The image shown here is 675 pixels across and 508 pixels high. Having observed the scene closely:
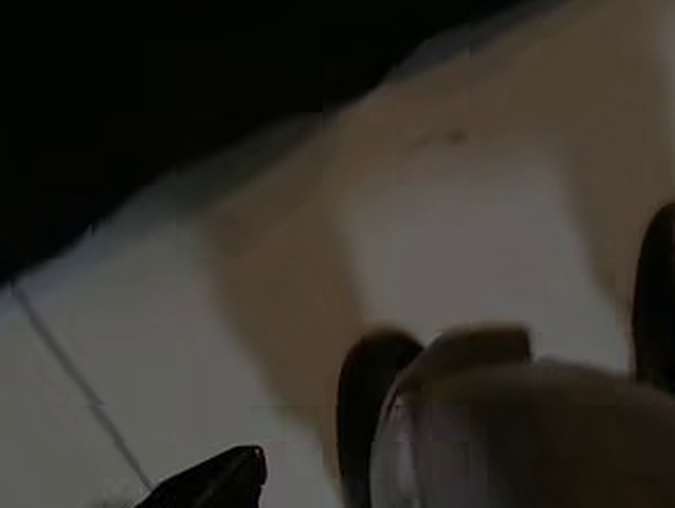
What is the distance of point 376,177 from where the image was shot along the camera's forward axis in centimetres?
61.7

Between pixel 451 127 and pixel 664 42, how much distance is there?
16.8cm

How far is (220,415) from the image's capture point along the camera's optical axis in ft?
2.006

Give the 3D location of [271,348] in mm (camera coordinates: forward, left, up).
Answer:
(612, 43, -63)

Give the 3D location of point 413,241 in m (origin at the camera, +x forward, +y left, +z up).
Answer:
(0.622, -0.051, 0.008)

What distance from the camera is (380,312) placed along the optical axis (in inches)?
24.42

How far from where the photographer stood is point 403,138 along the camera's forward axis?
618 mm

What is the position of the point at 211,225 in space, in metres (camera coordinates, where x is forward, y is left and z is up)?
(0.606, 0.078, 0.017)

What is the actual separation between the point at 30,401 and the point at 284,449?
162 mm

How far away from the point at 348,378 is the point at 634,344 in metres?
0.211

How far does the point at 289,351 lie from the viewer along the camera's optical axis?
613 mm

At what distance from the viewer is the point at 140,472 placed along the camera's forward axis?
1.997 feet

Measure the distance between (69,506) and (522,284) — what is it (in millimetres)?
334

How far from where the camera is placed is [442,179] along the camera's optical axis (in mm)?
623

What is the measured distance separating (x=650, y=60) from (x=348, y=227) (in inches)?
9.60

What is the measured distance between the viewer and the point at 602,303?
64.0cm

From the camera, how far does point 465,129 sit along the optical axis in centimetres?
62.4

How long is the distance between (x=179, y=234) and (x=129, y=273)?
40 millimetres
